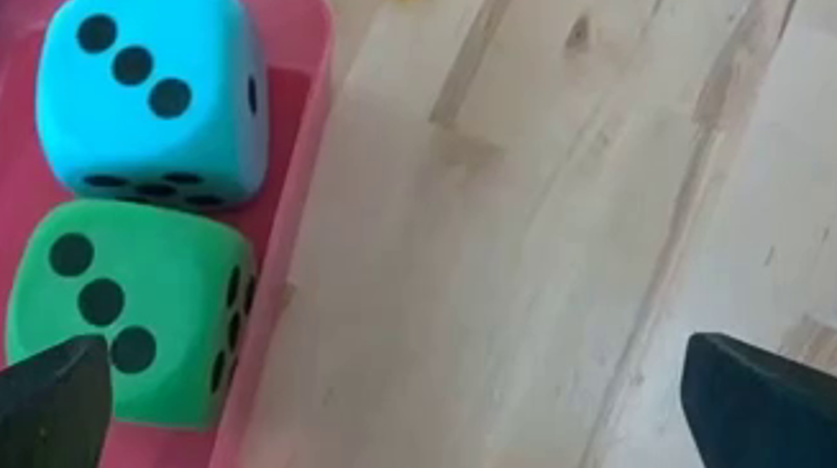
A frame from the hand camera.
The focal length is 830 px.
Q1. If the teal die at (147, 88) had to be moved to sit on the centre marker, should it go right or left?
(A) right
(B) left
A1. (A)

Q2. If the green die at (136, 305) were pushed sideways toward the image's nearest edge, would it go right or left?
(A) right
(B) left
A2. (B)

